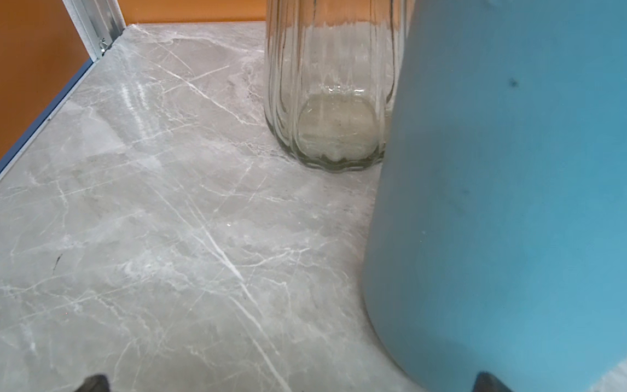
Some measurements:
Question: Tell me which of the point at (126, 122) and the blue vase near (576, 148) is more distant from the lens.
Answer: The point at (126, 122).

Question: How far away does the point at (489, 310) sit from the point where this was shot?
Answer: Approx. 109 mm.

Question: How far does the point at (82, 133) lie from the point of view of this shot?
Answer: Approx. 279 mm.

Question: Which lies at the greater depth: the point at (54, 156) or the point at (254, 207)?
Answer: The point at (54, 156).

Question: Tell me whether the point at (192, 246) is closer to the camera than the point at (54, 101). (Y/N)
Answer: Y.

